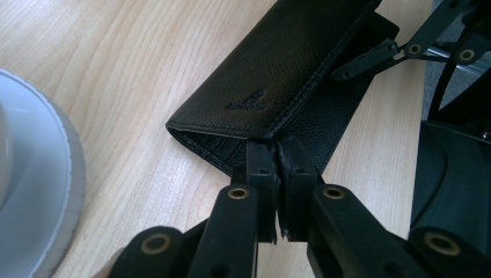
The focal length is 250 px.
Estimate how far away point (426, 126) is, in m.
0.294
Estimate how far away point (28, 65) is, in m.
0.170
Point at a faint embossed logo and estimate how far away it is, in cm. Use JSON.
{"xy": [251, 104], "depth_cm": 10.8}
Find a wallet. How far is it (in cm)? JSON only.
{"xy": [270, 95], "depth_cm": 10.4}
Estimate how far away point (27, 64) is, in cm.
17.0
